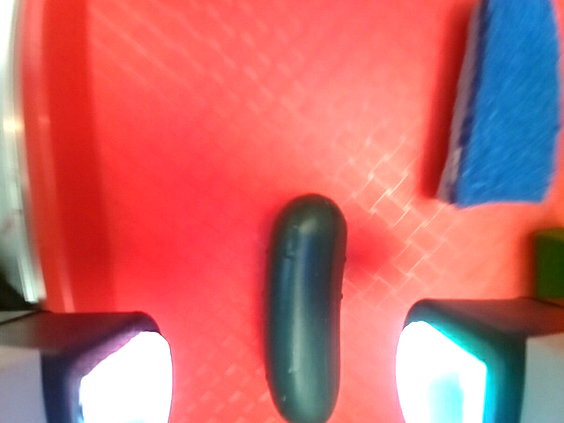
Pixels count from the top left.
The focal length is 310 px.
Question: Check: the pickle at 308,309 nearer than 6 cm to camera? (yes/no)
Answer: No

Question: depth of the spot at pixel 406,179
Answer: Approximately 11.9 cm.

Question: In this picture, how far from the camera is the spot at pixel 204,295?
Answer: That's 12.0 cm.

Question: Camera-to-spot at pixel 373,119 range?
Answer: 11.6 cm, roughly.

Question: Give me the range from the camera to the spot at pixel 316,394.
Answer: Looks like 10.8 cm.

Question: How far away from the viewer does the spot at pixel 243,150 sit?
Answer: Looks like 11.5 cm.

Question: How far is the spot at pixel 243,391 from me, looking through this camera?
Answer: Its depth is about 12.6 cm.

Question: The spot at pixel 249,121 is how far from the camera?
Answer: Maybe 11.3 cm.

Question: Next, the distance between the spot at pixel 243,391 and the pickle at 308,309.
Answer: Approximately 5.4 cm.

